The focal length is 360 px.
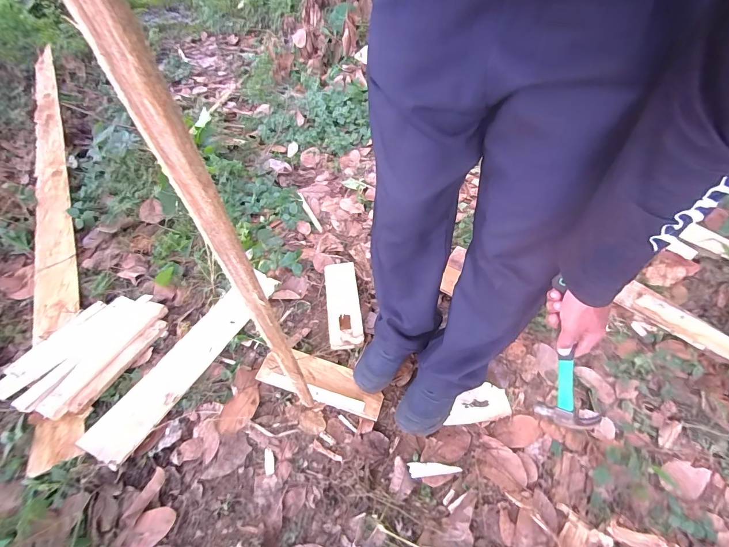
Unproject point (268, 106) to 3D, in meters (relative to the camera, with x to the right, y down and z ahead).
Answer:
(-0.517, -0.894, 1.905)

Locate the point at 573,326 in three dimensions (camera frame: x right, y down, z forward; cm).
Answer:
(27.7, 7.1, 47.0)

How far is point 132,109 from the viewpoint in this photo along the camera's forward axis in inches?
8.48

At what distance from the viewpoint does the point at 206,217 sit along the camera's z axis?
289mm

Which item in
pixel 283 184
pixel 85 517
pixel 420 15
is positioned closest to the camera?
pixel 420 15

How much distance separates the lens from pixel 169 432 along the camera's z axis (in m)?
0.815

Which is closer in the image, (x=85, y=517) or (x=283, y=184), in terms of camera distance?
(x=85, y=517)

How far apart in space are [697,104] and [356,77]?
5.928 feet

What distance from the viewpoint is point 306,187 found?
4.802ft

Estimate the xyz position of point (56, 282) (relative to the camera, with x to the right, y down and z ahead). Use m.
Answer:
(-0.922, 0.027, 1.062)

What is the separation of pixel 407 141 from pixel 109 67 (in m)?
0.380

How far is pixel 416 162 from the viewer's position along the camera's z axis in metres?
0.518

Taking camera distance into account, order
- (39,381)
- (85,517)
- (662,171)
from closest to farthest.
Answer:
(662,171)
(85,517)
(39,381)

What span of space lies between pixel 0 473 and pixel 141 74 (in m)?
0.977

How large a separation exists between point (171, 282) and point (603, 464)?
47.47 inches

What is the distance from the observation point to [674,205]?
1.075 feet

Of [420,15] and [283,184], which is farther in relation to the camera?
[283,184]

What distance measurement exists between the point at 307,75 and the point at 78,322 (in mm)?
1716

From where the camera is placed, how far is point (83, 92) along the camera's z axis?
203.3cm

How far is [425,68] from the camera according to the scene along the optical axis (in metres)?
0.420

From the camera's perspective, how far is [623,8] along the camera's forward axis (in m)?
0.311

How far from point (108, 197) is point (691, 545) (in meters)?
1.878
